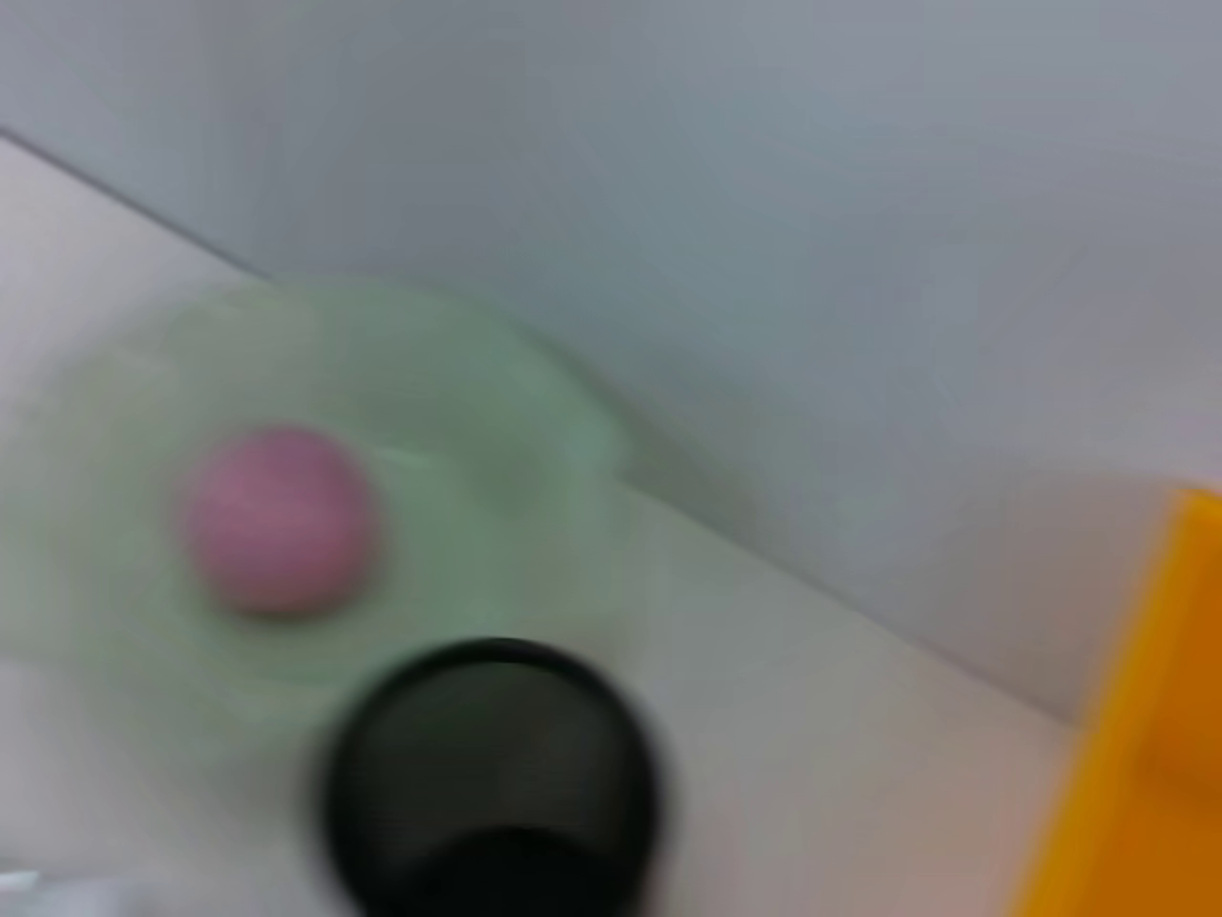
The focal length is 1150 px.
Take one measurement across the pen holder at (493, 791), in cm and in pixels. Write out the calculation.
Physical size ≈ 7.8 cm
Opposite edges: (325, 777), (657, 777)
Apparent size = 657 − 325 = 332 px
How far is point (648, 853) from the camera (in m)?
0.26
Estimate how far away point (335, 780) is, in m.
0.27
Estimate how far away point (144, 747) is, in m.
0.39
